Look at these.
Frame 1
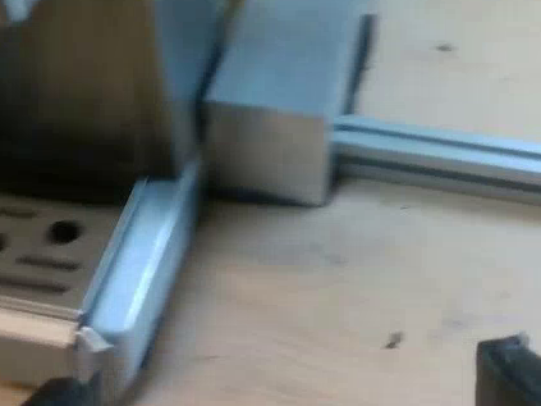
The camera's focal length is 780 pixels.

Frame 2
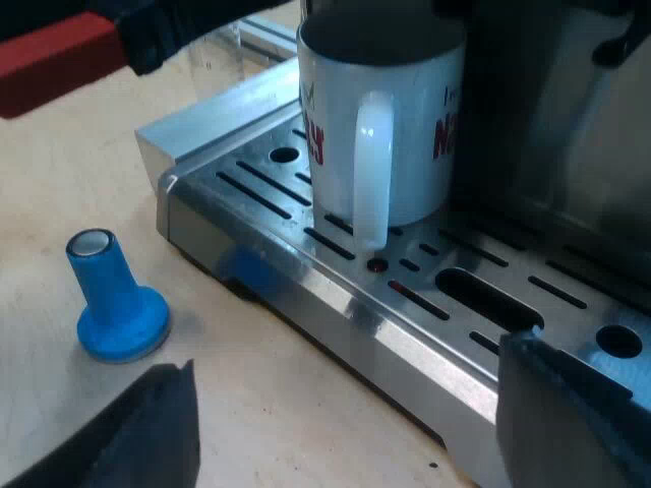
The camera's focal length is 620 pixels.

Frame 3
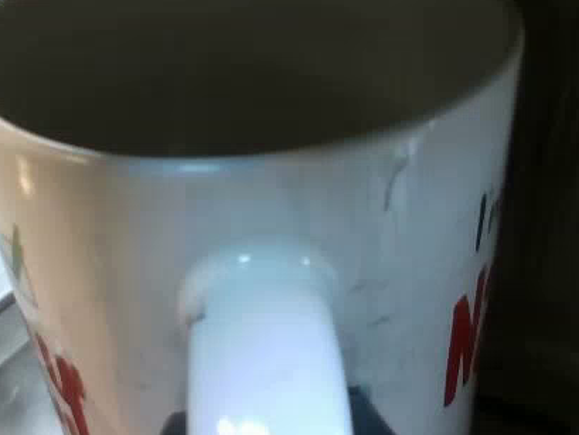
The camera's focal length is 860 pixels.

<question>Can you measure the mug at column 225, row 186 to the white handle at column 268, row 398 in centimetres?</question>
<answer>2.6 centimetres.</answer>
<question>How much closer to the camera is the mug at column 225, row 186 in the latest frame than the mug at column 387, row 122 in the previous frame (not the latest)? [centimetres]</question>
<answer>16.7 centimetres.</answer>
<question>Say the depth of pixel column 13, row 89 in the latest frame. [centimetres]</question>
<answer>13.9 centimetres.</answer>
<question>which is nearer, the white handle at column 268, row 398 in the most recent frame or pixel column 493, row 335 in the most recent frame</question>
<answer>The white handle at column 268, row 398 in the most recent frame.</answer>
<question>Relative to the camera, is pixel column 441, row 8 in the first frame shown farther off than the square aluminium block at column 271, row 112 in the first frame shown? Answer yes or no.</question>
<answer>Yes.</answer>
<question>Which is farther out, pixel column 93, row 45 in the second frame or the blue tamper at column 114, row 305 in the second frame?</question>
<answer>The blue tamper at column 114, row 305 in the second frame.</answer>
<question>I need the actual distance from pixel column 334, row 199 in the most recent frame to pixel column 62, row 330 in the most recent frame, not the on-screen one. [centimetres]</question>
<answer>4.5 centimetres.</answer>
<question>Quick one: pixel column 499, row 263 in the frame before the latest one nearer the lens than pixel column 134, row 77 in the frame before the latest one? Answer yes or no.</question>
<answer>Yes.</answer>
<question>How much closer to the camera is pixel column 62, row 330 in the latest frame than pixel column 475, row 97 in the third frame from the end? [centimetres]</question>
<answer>48.8 centimetres.</answer>
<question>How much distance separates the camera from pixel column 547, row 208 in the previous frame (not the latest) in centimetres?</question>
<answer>33.1 centimetres.</answer>
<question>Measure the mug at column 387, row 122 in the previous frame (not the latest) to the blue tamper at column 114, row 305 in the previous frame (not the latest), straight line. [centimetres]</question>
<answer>17.7 centimetres.</answer>
